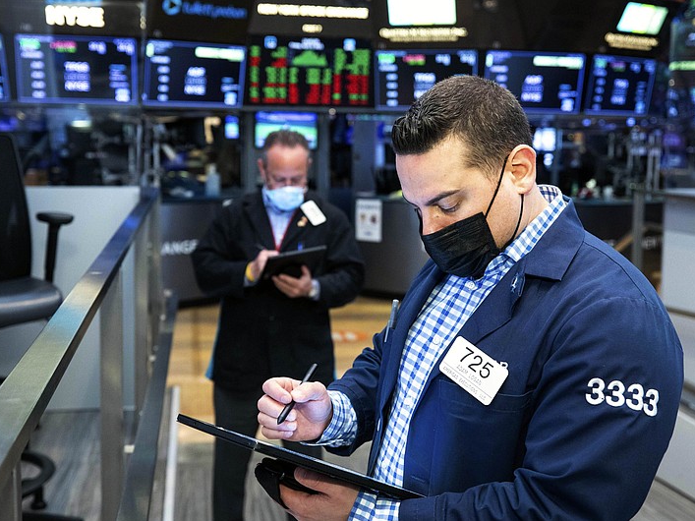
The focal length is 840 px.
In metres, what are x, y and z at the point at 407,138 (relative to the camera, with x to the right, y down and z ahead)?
(0.09, -0.19, 1.30)

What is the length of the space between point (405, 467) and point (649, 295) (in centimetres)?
47

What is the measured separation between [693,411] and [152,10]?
15.4 ft

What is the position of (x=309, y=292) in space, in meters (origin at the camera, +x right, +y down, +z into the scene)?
(-0.14, 0.11, 3.01)

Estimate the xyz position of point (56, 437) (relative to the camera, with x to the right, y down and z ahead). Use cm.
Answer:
(-141, 86, 405)

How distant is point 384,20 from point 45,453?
443 cm

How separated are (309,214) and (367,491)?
6.25 feet

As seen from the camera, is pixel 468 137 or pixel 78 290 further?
pixel 78 290

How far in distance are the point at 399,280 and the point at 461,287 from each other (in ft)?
21.7

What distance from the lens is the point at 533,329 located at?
125cm

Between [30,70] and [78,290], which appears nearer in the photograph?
[78,290]

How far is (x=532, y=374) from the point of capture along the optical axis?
4.09 feet

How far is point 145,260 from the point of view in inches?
134

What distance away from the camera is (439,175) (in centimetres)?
129

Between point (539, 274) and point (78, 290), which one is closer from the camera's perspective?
point (539, 274)

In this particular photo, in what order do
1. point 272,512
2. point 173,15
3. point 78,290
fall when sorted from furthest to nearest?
point 173,15, point 272,512, point 78,290

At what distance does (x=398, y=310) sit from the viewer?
62.1 inches

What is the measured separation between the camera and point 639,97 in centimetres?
764

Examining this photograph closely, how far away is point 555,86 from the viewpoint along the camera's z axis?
725cm

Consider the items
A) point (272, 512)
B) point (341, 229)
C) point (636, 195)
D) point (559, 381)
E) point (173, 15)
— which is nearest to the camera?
point (559, 381)

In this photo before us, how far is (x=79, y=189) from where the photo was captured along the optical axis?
4319mm

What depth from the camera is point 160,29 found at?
6.43m

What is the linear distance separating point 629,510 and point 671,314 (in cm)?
359
